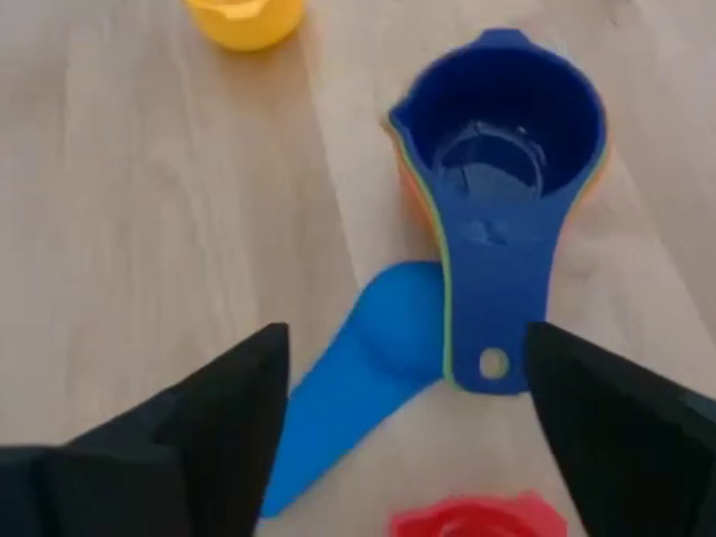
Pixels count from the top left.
If the wrist camera rolled 180 degrees about its lens axis, on which side of the dark blue measuring cup at (499, 118) would the yellow cup at (252, 5) appear, left or right? -> Right.
Should I tell a person facing the camera to turn to their right from the dark blue measuring cup at (499, 118) to find the yellow cup at (252, 5)? -> Yes.
